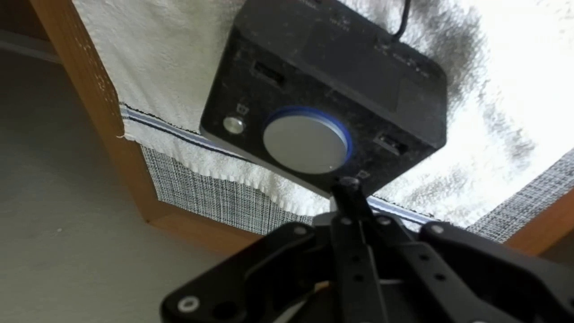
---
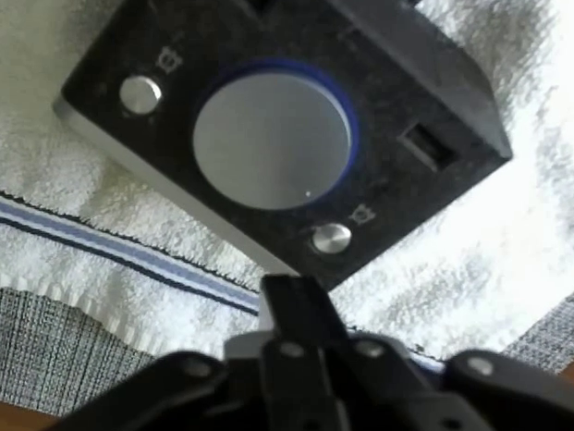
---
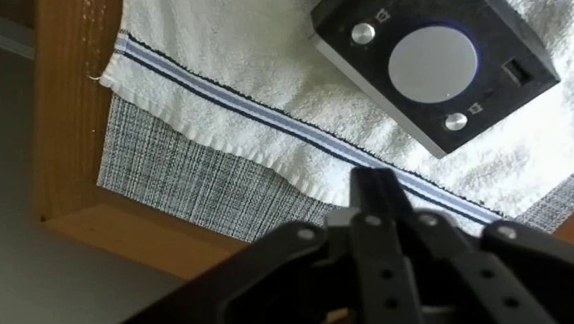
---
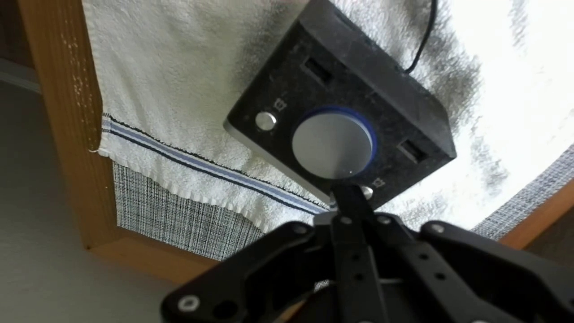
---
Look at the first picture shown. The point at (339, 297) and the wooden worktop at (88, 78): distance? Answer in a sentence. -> In the real scene, the point at (339, 297) and the wooden worktop at (88, 78) are separated by 29.3 centimeters, point to point.
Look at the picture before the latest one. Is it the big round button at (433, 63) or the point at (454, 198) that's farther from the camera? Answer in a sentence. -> From the camera's viewpoint, the farther of the big round button at (433, 63) and the point at (454, 198) is the point at (454, 198).
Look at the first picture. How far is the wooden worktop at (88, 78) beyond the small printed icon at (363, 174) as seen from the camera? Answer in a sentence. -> Subtracting the depth of the small printed icon at (363, 174) from that of the wooden worktop at (88, 78) gives 12.3 centimeters.
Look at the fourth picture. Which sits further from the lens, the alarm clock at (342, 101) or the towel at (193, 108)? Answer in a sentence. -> Between the towel at (193, 108) and the alarm clock at (342, 101), the one lying at greater depth is the towel.
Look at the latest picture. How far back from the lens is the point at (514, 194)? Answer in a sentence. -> Relative to the camera, the point at (514, 194) sits at a depth of 23.4 centimeters.
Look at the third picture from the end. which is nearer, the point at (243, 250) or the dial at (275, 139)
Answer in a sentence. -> For the point at (243, 250) versus the dial at (275, 139), closer to the camera is the dial at (275, 139).
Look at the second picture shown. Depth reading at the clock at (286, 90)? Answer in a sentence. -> Measured from the camera, the clock at (286, 90) is 16.1 centimeters away.
